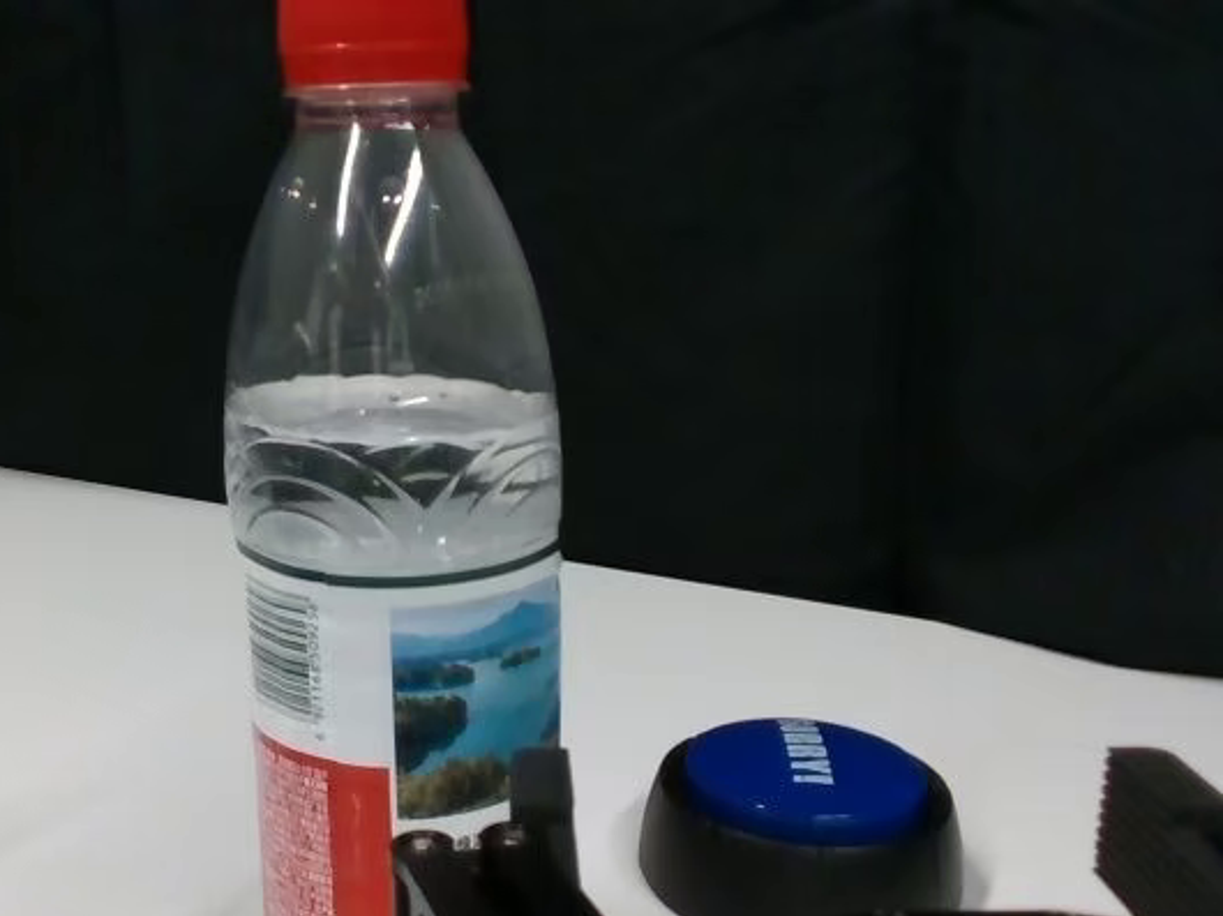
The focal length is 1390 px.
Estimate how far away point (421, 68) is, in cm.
23.5
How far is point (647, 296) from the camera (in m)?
0.609
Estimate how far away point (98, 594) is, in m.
0.625
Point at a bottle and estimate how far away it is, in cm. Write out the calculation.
Location: (388, 409)
Endpoints: (246, 556), (555, 544)
Span in the image = √((555 - 246)² + (556 - 544)²) = 309 px
Real span ≈ 5.7 cm
Depth = focal length × real span / span in the image = 1390 × 5.7 / 309 = 25.6 cm
